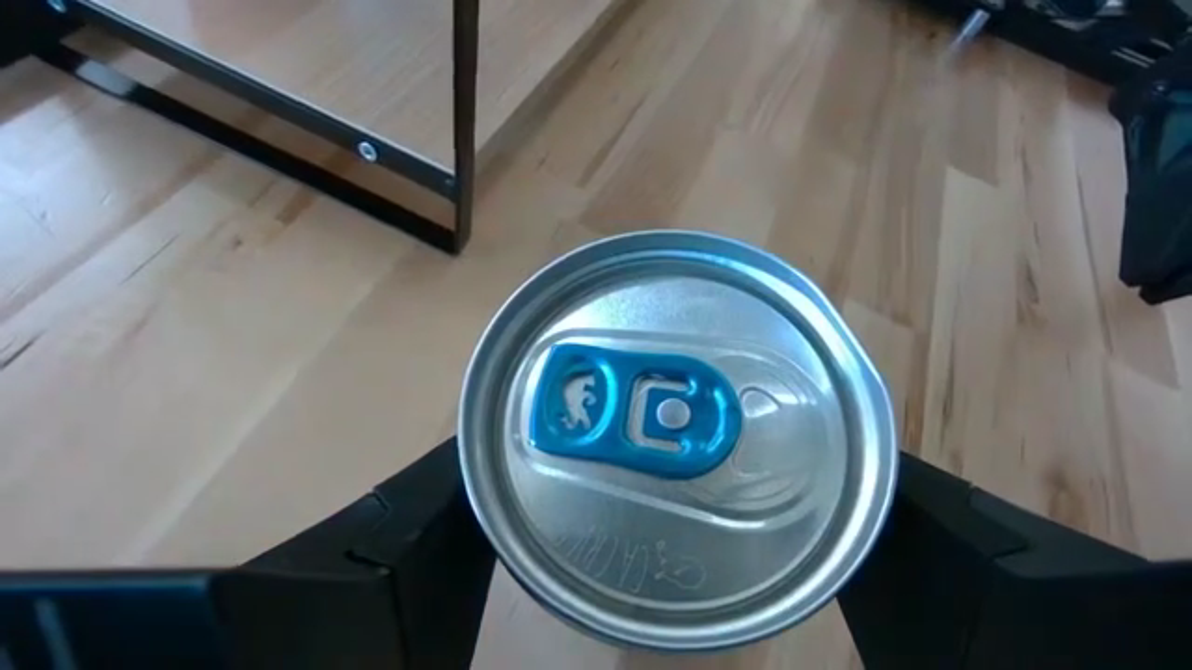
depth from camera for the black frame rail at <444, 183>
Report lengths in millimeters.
Approximately 212 millimeters
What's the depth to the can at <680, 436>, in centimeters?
Approximately 7.8 centimeters
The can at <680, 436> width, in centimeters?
Approximately 5.4 centimeters
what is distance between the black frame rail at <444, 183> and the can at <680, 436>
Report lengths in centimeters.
Approximately 16.4 centimeters
